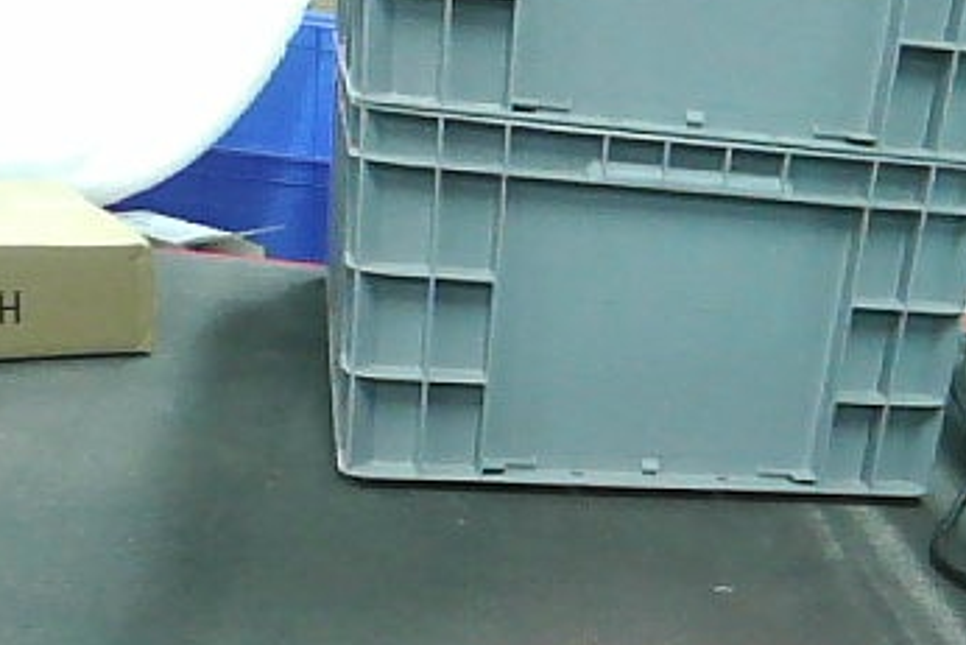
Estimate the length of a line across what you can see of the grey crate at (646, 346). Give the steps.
Real span ~ 21.7 cm
Edges: (633, 484), (667, 137)
Span in pixels = sqrt((667 - 633)**2 + (484 - 137)**2) = 349 px
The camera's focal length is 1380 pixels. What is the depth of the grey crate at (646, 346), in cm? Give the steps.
Depth = focal length * real span / span in pixels = 1380 * 21.7 / 349 = 85.8 cm
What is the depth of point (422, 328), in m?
0.828
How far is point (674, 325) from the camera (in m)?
0.858
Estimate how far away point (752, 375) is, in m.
0.878
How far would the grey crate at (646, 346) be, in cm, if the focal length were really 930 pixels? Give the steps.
Depth = focal length * real span / span in pixels = 930 * 21.7 / 349 = 57.8 cm
